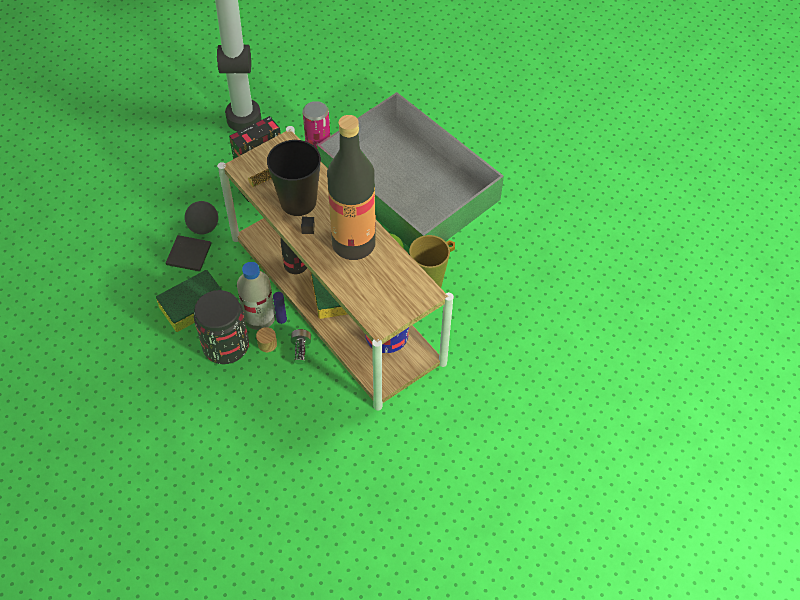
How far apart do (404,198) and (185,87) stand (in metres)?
0.581

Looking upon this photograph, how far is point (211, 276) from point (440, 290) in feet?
1.613

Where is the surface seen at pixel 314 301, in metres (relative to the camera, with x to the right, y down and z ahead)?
(-0.164, 0.003, 2.006)

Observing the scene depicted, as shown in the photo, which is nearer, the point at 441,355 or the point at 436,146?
the point at 441,355

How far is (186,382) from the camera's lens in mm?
1924

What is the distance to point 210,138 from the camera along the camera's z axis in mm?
2256

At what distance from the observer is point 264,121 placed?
6.755 ft

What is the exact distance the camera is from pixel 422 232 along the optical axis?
202.6cm

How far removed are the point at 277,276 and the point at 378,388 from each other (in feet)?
1.156

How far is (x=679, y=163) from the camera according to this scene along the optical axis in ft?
7.320

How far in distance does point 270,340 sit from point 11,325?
500mm

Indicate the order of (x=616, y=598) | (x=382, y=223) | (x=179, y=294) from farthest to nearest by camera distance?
(x=382, y=223)
(x=179, y=294)
(x=616, y=598)

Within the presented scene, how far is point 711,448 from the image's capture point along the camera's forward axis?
1861mm

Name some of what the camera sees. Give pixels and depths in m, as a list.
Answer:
- bolt (300, 344): 1.939 m
- tile (188, 253): 2.077 m

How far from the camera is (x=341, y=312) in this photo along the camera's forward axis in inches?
77.90

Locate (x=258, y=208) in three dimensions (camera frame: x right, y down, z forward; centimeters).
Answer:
(-25.3, -16.3, 187.3)

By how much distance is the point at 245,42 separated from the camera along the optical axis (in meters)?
2.422

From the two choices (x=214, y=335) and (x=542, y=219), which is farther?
(x=542, y=219)
